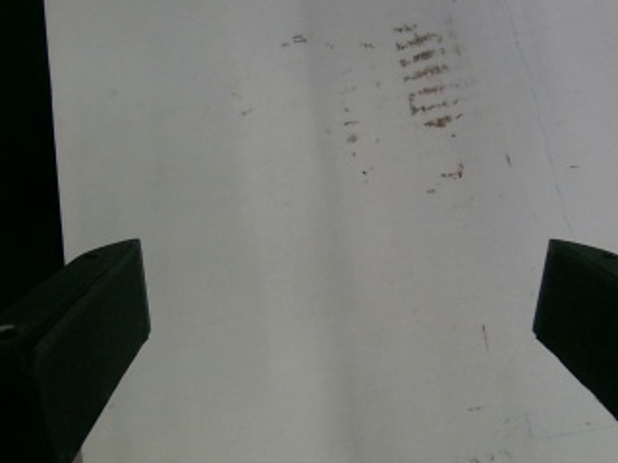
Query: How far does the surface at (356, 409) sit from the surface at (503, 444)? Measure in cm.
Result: 8
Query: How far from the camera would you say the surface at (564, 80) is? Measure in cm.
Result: 26
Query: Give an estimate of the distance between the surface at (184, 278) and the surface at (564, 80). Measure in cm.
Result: 26
